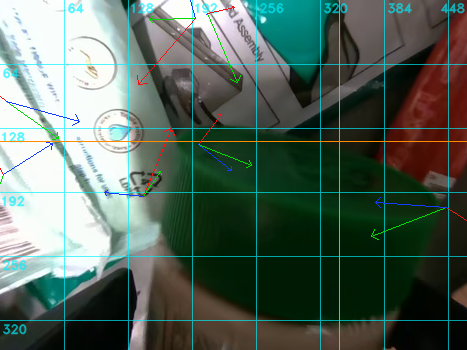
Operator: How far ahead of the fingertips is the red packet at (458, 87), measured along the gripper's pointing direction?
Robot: 0.028 m
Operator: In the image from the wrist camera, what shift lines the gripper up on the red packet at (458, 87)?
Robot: right by 0.063 m, up by 0.054 m
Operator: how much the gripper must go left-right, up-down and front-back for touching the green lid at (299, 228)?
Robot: right by 0.009 m, up by 0.038 m, back by 0.023 m
